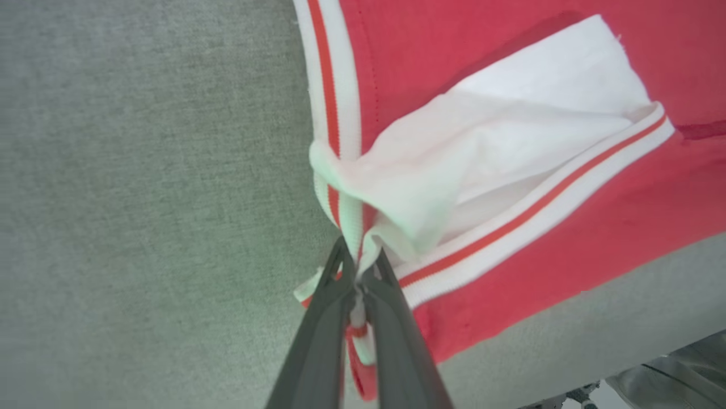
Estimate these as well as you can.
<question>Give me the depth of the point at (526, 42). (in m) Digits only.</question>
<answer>0.114</answer>
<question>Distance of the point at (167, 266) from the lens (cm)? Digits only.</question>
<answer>11.4</answer>
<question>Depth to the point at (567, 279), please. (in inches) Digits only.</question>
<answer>5.9</answer>
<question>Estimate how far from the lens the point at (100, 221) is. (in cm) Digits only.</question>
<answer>10.4</answer>
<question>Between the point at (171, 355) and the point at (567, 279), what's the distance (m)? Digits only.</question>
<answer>0.209</answer>
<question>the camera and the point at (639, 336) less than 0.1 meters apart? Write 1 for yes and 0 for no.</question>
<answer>0</answer>
